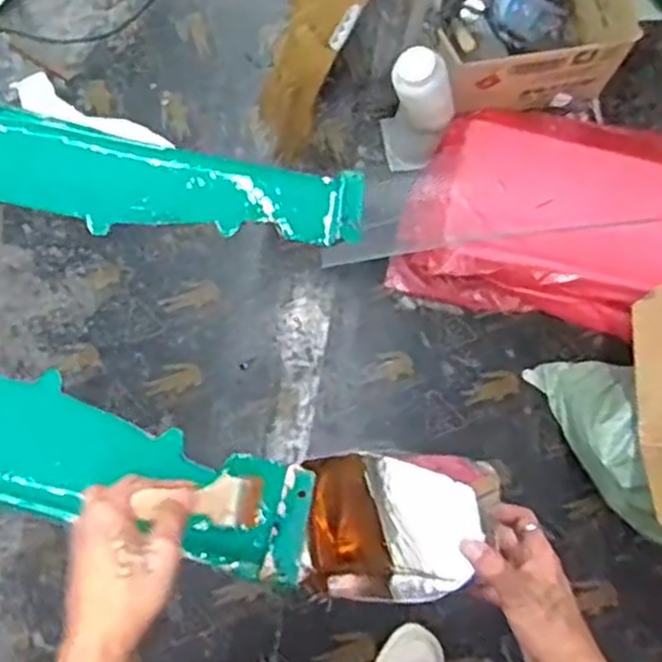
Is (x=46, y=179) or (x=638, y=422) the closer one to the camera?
(x=46, y=179)

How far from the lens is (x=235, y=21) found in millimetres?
1659

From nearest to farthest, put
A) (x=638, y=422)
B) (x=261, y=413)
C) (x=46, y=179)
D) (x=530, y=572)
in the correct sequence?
(x=530, y=572) → (x=46, y=179) → (x=638, y=422) → (x=261, y=413)

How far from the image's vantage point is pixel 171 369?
4.921 ft

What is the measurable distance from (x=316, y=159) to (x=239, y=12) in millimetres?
382

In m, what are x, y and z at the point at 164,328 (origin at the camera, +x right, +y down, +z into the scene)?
(-0.335, -0.008, 1.514)

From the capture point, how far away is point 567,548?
4.954 ft

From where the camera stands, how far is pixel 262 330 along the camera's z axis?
1.525 metres

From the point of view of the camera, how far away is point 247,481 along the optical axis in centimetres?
67.6

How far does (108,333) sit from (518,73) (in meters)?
0.950

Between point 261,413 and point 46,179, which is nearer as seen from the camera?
point 46,179

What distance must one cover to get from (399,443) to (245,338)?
0.355 meters

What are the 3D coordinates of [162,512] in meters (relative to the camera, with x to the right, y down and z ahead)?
(-0.122, 0.129, 0.552)

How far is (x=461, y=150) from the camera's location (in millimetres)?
1558

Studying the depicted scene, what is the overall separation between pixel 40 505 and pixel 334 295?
926mm

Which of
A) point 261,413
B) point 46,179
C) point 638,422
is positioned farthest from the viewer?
point 261,413

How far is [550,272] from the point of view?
1.530 m

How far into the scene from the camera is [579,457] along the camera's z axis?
1.438 meters

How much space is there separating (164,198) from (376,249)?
811 millimetres

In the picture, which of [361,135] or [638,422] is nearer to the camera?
[638,422]

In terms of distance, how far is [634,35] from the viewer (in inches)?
59.32

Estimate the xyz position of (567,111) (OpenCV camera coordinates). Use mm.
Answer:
(483, -460, 1651)

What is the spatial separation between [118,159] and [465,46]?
3.149 feet
